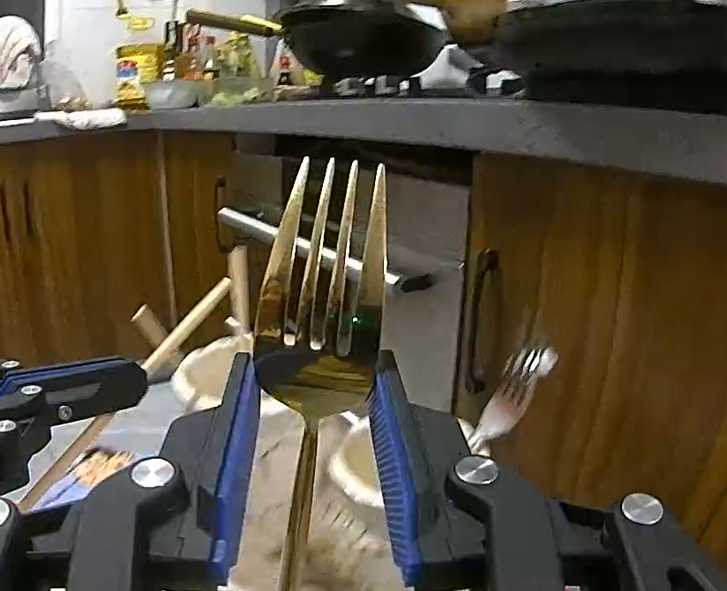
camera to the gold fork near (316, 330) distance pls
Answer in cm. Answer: approx. 12.1 cm
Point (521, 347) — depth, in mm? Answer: approx. 501 mm
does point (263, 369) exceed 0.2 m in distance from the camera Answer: no
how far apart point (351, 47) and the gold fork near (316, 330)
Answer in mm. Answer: approx. 1001 mm
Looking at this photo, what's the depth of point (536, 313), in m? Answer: approx. 0.479 m
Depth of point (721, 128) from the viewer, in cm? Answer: approx. 28.1 cm
